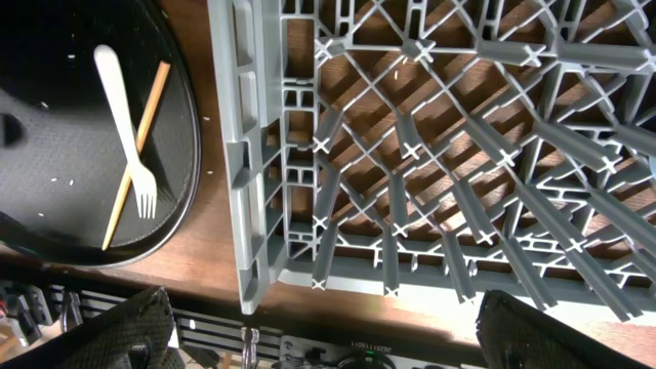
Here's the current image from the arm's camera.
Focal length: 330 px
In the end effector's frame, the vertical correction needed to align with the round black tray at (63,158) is 47 millimetres down.
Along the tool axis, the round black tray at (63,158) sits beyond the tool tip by 249 millimetres.
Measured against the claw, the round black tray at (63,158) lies left.
